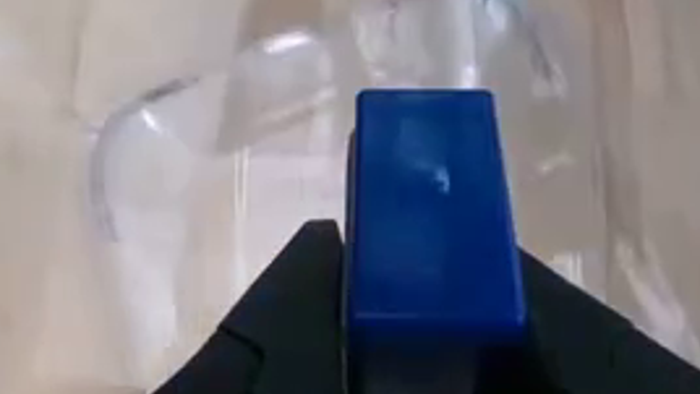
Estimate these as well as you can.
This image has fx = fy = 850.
Does the flat blue rectangle at (432, 217) sit beyond the 4 cm mark from the camera?
(1) Yes
(2) No
=> 1
Does the spot at pixel (50, 48) sit beyond the 60 cm mark from the camera?
(1) Yes
(2) No
=> 2
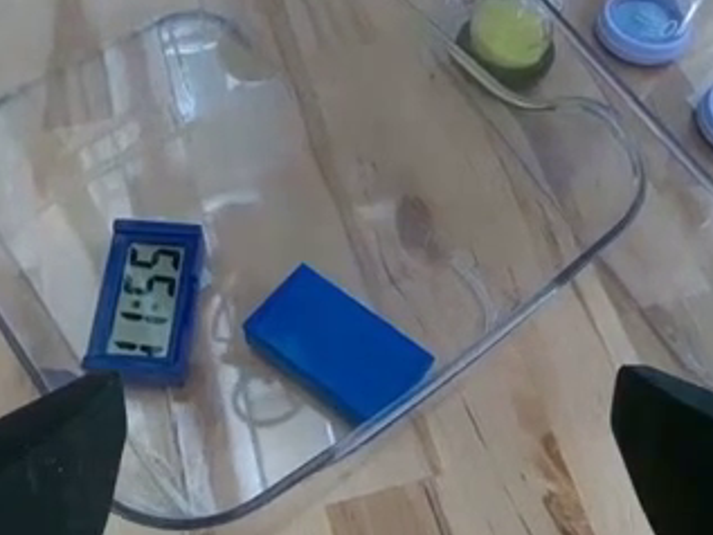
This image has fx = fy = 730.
Does the blue block at (336, 342) sit beyond the 11 cm mark from the camera?
(1) No
(2) Yes
=> 2
Does the small blue clock at (145, 297) sit beyond the 10 cm mark from the camera?
(1) Yes
(2) No
=> 1
